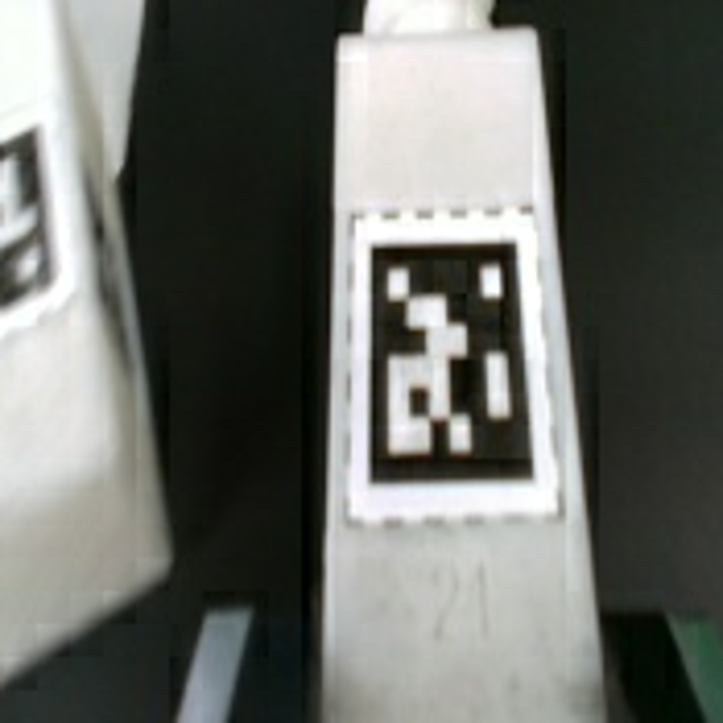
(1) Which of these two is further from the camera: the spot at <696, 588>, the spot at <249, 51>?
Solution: The spot at <249, 51>
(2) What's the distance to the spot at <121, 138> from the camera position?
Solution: 14.4 centimeters
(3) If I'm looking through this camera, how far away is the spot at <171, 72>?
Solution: 14.9 centimeters
